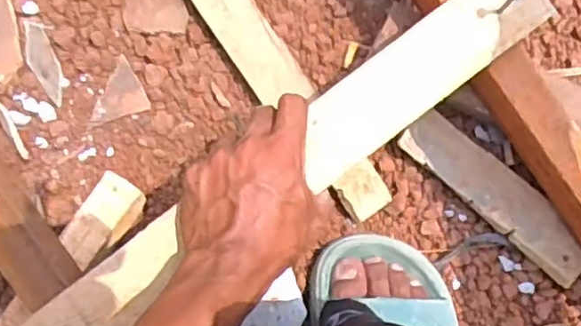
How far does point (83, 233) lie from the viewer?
57.5cm

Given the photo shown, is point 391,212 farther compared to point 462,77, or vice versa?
point 391,212

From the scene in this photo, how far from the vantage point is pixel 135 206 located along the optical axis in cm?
60.1

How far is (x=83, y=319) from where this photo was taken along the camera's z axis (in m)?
0.466

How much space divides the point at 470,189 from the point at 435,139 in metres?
0.054

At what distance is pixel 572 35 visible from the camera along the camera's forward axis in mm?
633

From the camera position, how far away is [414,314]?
1.777ft

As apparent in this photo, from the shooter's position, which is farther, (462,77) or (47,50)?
(47,50)

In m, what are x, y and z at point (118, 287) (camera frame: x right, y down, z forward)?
(-0.121, 0.088, 0.471)

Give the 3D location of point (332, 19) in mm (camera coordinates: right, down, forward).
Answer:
(39, -132, 640)

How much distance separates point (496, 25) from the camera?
49.3 centimetres

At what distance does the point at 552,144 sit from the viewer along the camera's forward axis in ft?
1.707

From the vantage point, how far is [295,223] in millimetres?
445

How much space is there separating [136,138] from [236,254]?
0.251 metres

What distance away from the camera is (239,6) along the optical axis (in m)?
0.613

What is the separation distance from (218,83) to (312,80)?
0.283 feet

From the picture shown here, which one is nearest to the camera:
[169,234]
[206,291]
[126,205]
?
[206,291]

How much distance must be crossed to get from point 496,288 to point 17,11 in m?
0.504

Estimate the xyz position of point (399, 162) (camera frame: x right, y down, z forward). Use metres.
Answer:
(0.100, 0.000, 0.611)

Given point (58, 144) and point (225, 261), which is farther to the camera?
point (58, 144)

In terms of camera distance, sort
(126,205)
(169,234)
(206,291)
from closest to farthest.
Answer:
(206,291)
(169,234)
(126,205)

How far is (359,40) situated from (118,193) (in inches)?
10.23

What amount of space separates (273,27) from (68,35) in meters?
0.189
